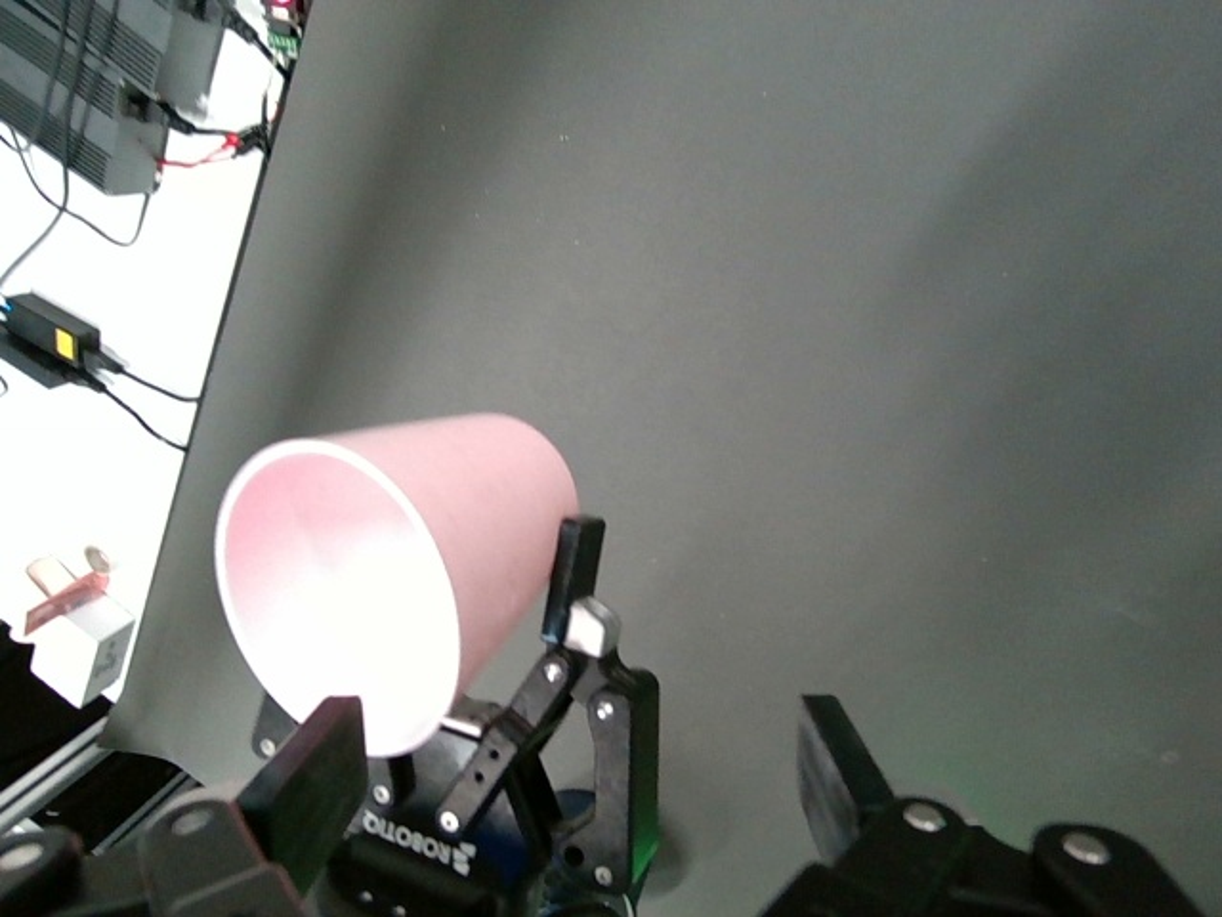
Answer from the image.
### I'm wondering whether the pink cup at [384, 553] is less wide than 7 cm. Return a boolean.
false

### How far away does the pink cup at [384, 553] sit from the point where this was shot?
The camera is 25.1 cm from the pink cup at [384, 553].

